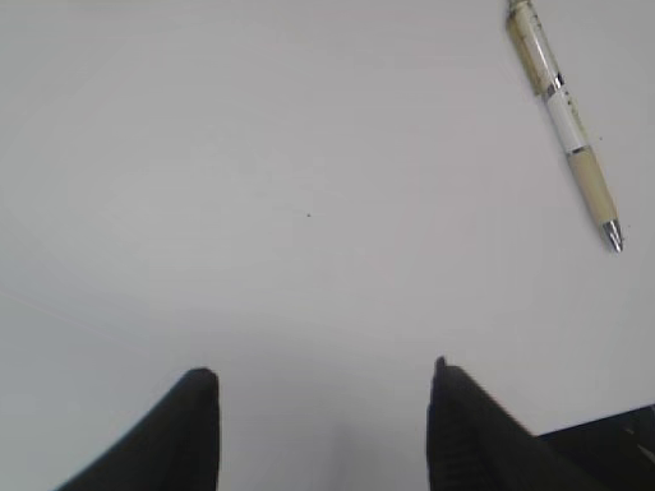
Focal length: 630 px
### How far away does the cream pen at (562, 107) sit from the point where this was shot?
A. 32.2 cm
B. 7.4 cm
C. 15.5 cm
A

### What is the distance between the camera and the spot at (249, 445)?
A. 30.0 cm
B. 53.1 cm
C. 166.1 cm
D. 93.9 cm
A

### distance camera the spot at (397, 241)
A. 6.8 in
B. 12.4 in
B

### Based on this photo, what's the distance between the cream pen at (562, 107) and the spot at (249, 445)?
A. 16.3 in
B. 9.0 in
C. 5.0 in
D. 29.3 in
B

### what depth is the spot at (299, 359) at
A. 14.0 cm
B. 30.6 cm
B

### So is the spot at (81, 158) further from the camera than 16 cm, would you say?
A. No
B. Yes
B

